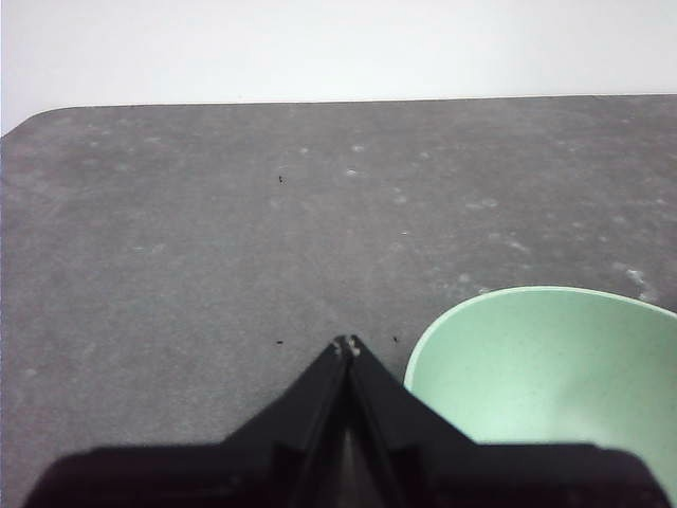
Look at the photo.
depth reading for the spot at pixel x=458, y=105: 754 millimeters
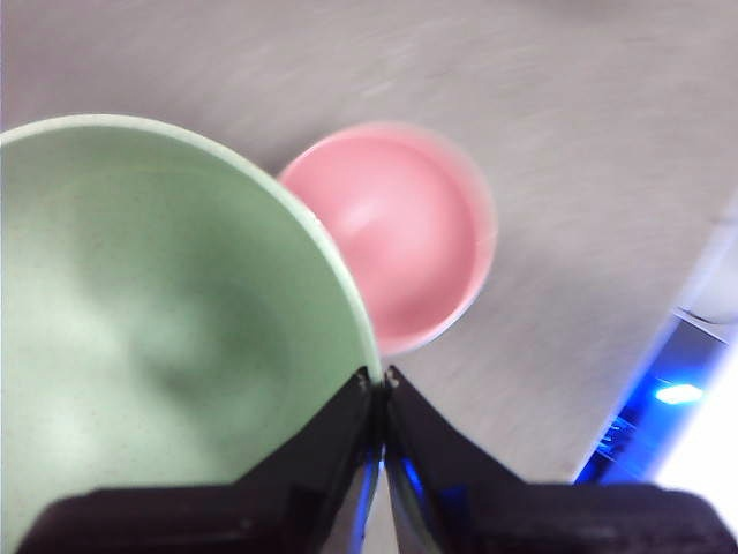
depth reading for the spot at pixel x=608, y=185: 419 millimeters
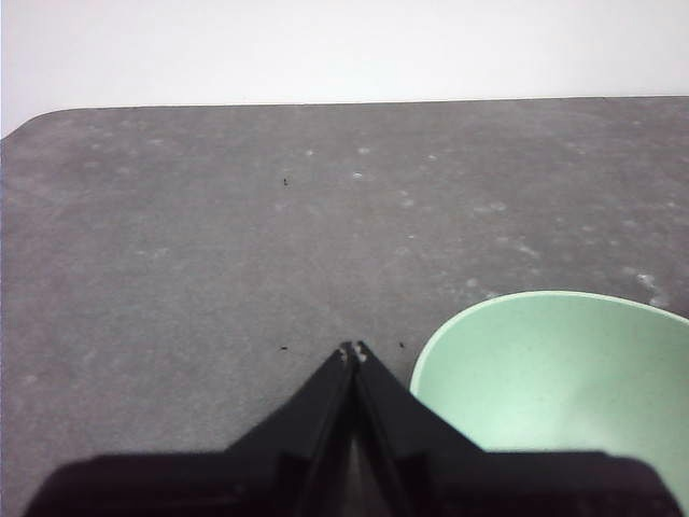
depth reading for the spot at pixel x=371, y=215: 455 millimeters
